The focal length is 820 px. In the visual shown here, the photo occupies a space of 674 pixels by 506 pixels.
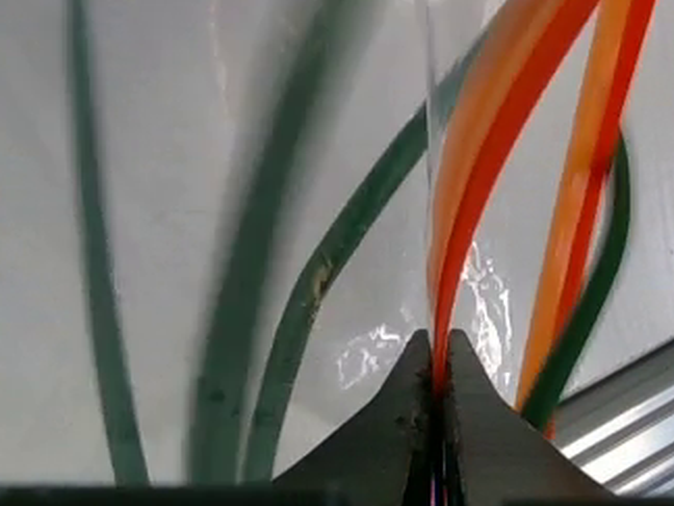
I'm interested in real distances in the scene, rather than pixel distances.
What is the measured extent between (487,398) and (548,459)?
21 mm

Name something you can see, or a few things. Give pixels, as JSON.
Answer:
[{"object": "thin red-orange zipper", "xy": [564, 11]}]

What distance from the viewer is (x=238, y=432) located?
12.20 inches

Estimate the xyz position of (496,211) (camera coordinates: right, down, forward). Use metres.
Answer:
(0.059, -0.016, 0.298)

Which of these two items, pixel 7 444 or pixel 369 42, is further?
pixel 7 444

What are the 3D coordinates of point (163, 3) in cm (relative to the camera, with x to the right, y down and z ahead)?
(-4.8, -7.0, 23.4)

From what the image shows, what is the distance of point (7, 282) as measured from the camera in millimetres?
259

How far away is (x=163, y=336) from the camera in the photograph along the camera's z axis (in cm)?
28.3

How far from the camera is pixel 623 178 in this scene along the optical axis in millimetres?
309

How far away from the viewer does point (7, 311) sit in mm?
263

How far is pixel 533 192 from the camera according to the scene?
0.299m

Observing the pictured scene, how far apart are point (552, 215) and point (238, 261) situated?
120 mm

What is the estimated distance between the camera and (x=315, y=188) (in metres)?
0.274

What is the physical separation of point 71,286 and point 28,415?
5.0cm

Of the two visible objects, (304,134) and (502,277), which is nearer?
(304,134)

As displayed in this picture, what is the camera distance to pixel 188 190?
0.261 metres

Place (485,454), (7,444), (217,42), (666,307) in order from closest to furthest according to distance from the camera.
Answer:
(485,454), (217,42), (7,444), (666,307)

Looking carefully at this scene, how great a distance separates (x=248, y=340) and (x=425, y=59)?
115 mm
